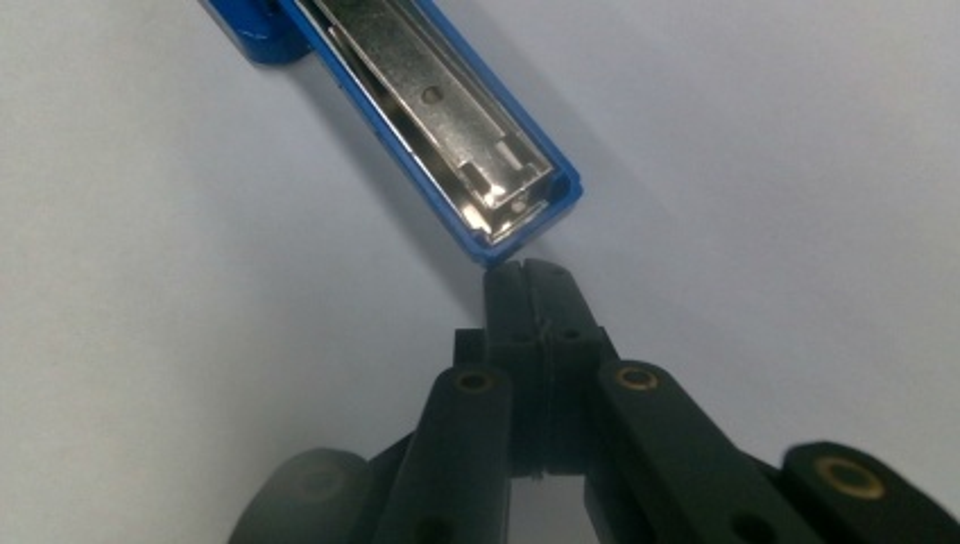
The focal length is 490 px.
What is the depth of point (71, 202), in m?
0.126
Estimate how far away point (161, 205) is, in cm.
12.6
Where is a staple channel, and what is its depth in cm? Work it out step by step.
Pixel: (453, 125)
Endpoints: (392, 129), (467, 66)
Apparent size = √((467 - 392)² + (129 - 66)²) = 98 px
True size ≈ 1.9 cm
Depth = focal length × true size / apparent size = 490 × 1.9 / 98 = 9.5 cm
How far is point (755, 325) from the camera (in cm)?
11.8
